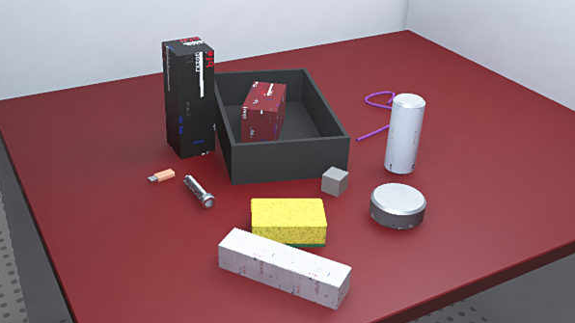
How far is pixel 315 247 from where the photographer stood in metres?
0.95

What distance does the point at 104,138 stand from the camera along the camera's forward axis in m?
1.20

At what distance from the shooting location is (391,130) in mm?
1111

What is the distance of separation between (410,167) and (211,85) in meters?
0.37

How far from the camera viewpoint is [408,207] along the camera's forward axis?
39.09 inches

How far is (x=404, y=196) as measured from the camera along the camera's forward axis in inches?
40.14

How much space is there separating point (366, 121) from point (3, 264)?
1.20 m

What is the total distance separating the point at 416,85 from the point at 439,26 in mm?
296

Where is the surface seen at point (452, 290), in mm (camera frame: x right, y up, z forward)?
(224, -175, 892)

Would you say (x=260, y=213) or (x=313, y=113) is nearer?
(x=260, y=213)

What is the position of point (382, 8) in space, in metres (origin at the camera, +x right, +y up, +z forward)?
(0.254, 0.411, 1.757)

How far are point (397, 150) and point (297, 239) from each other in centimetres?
27.6

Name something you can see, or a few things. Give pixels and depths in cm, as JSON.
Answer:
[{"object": "box", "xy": [189, 96], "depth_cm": 109.7}, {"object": "cube", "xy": [335, 181], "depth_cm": 106.0}, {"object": "can", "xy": [397, 206], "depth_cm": 99.4}]

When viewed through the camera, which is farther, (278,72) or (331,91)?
(331,91)

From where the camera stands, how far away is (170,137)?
1.17 m

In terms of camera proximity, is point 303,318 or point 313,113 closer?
point 303,318

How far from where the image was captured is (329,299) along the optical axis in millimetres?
842

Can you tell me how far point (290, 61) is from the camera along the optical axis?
1.57 meters
